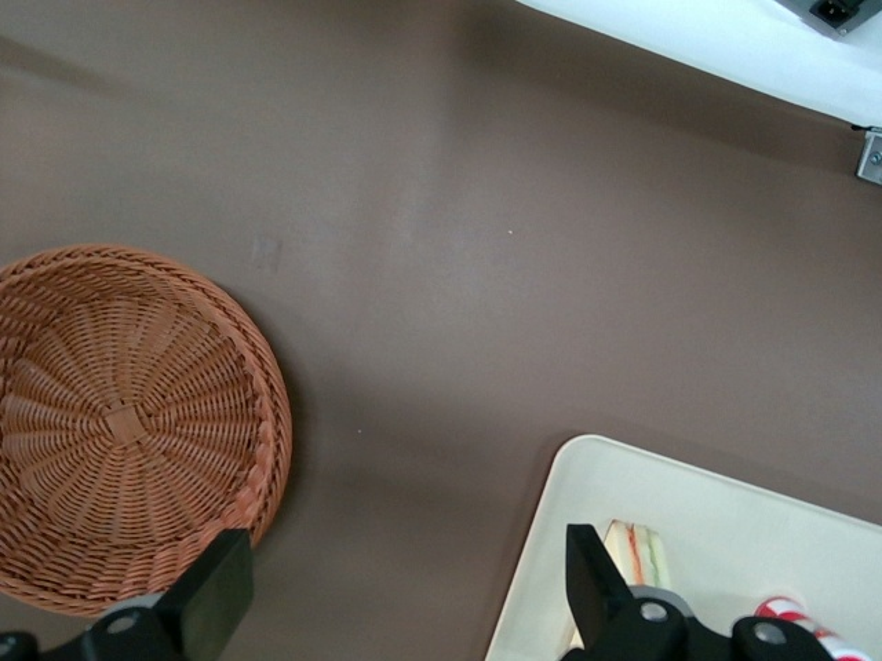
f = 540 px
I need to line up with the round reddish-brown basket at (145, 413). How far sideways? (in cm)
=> 24.7 cm left
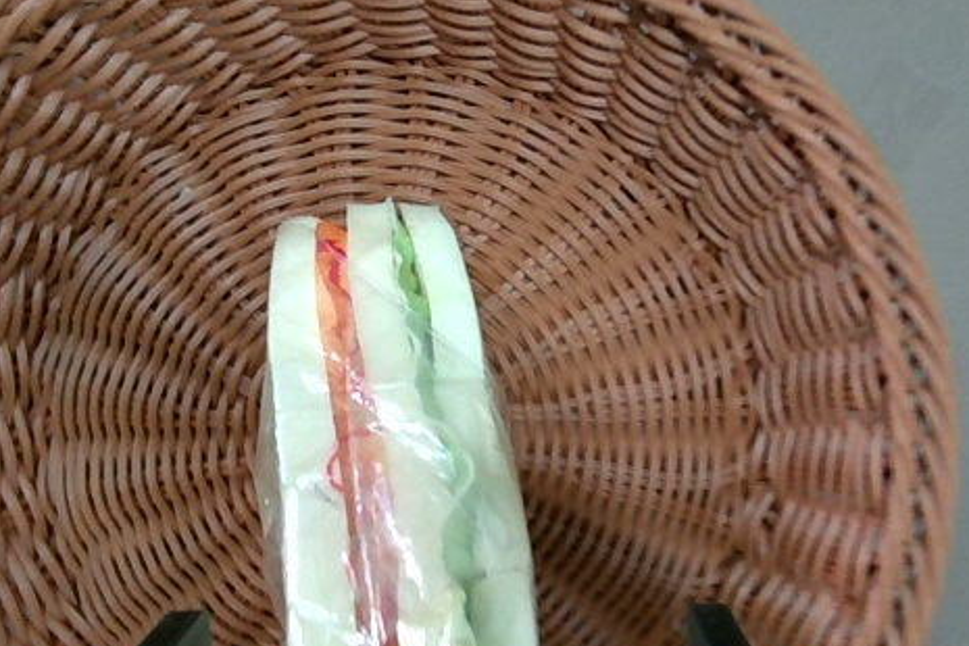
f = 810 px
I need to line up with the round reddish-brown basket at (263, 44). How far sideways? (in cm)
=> 5.5 cm left
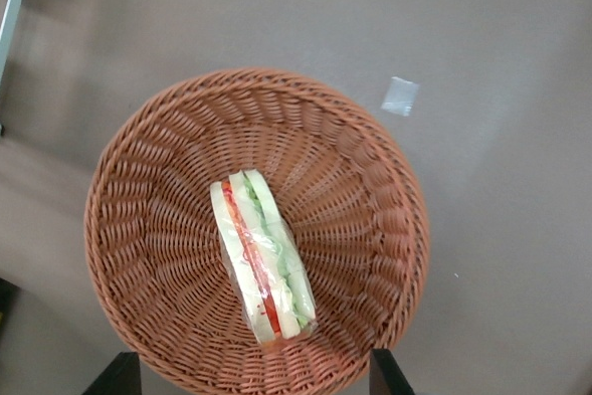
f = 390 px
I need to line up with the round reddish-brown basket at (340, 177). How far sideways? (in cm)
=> 6.7 cm right
